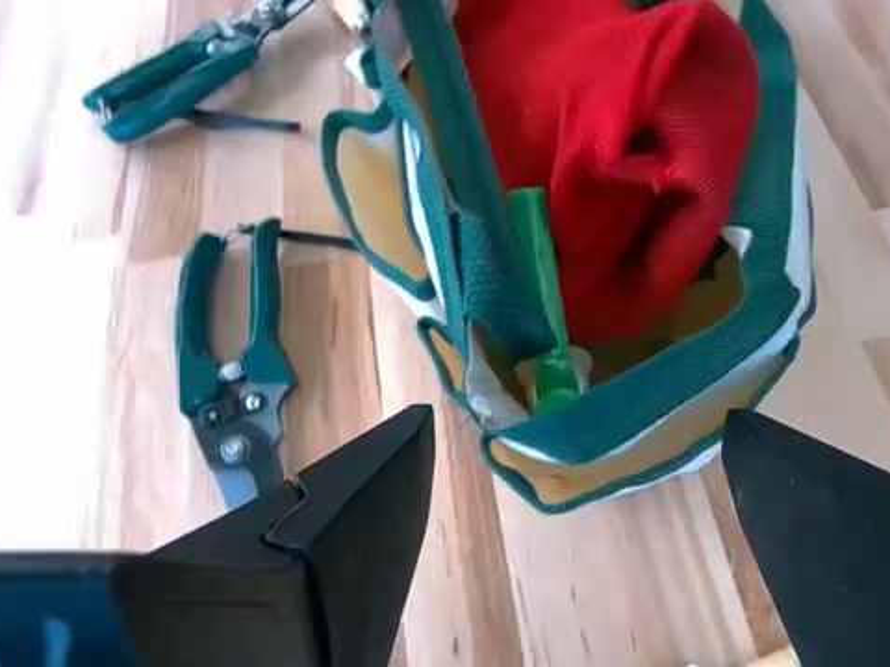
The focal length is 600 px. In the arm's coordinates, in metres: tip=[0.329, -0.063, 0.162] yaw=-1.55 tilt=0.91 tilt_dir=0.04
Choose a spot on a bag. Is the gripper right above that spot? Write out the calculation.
Bag: at (635, 434)
Spot straight below the gripper: (562, 592)
Offset right in the image ≈ 0.015 m
Offset up in the image ≈ 0.014 m
Image right, in the arm's axes = (cos(yaw), sin(yaw)) = (cos(-1.55), sin(-1.55)) = (0.021, -1.000)
Image up, in the arm's axes = (-sin(yaw), cos(yaw)) = (1.000, 0.021)
Move = offset right * image right + offset up * image up = 0.015 * (0.021, -1.000) + 0.014 * (1.000, 0.021) = (0.014, -0.015) m
Target = tip + move = (0.329, -0.063) + (0.014, -0.015) = (0.343, -0.078) m
Length of the move = sqrt(0.014^2 + (-0.015)^2) = 0.021 m
Lined up (within 0.02 m)? 0.021 >= 0.02, so no
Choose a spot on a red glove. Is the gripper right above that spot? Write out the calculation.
Red glove: at (618, 89)
Spot straight below the gripper: (562, 592)
Offset right in the image ≈ 0.014 m
Offset up in the image ≈ 0.086 m
Image right, in the arm's axes = (cos(yaw), sin(yaw)) = (cos(-1.55), sin(-1.55)) = (0.021, -1.000)
Image up, in the arm's axes = (-sin(yaw), cos(yaw)) = (1.000, 0.021)
Move = offset right * image right + offset up * image up = 0.014 * (0.021, -1.000) + 0.086 * (1.000, 0.021) = (0.086, -0.012) m
Target = tip + move = (0.329, -0.063) + (0.086, -0.012) = (0.415, -0.075) m
Length of the move = sqrt(0.086^2 + (-0.012)^2) = 0.087 m
Lined up (within 0.02 m)? 0.087 >= 0.02, so no
